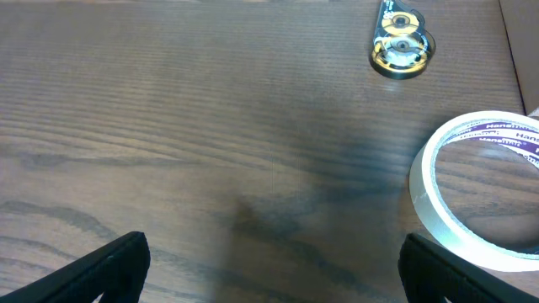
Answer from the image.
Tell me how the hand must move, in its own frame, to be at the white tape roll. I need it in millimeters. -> Right by 146 mm, up by 11 mm, forward by 87 mm.
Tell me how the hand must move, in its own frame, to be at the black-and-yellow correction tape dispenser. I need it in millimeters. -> Right by 103 mm, up by 55 mm, forward by 159 mm.
